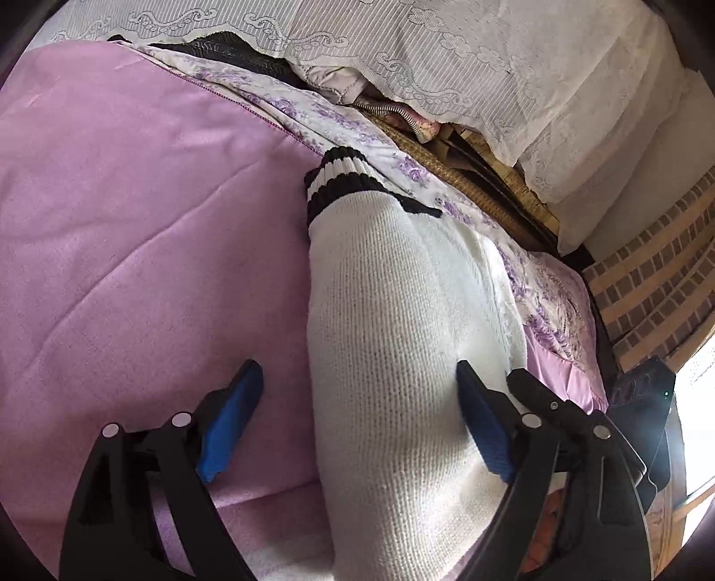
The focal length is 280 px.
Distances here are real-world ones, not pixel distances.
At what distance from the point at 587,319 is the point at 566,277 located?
11.9 cm

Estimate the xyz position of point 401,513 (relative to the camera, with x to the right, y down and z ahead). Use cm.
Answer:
(1.4, 7.0, 6.6)

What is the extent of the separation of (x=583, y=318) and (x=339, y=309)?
641 mm

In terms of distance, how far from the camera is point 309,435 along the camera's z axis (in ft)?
0.349

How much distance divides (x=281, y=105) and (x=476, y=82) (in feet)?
1.059

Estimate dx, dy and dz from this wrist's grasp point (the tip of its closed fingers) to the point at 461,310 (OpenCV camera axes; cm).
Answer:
(5.5, -2.6, 0.4)

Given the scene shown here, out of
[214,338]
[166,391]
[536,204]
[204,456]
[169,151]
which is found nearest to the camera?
[204,456]

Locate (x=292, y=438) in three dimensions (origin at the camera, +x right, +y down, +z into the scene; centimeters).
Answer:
(-2.7, 6.1, 10.2)

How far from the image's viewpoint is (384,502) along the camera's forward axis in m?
0.069

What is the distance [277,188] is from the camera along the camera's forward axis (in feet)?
0.587

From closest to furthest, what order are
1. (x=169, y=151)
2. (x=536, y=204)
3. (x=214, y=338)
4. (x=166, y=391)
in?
(x=166, y=391), (x=214, y=338), (x=169, y=151), (x=536, y=204)

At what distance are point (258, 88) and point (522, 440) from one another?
1.182 feet

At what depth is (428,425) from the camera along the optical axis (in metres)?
0.083

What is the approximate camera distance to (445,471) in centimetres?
7.6

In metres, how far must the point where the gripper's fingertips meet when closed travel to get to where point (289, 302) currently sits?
0.047

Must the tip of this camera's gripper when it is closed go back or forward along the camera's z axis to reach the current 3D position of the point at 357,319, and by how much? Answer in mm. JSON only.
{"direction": "back", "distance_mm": 24}

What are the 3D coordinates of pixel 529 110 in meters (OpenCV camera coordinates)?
(0.302, -0.318, 0.326)

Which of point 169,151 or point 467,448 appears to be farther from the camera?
point 169,151

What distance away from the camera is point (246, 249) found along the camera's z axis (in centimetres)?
14.1

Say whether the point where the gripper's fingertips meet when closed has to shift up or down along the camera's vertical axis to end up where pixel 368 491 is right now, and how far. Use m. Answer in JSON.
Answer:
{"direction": "down", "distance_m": 0.029}

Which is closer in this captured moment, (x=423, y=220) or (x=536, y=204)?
(x=423, y=220)

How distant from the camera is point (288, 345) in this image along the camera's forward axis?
0.127 m

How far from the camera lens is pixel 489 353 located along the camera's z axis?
0.466 ft

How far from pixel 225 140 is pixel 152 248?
12.1cm

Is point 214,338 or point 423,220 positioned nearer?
point 214,338

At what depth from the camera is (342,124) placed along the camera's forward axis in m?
0.271

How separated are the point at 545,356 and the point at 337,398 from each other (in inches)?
13.32
